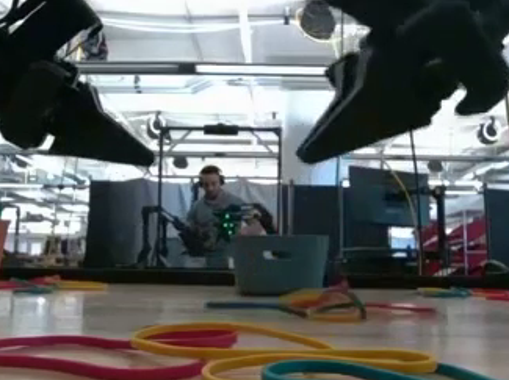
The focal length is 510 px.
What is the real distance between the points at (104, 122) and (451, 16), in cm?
24.9
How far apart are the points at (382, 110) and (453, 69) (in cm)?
6.9
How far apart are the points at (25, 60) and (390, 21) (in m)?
0.229
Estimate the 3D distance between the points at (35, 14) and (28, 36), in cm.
1.6
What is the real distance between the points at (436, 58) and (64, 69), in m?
0.217
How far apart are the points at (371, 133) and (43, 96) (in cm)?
20.3
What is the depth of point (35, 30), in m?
0.363
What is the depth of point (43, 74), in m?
0.306
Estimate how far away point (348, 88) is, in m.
0.358
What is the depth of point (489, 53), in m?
0.255
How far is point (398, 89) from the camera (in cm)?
30.4
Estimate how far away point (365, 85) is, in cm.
31.2
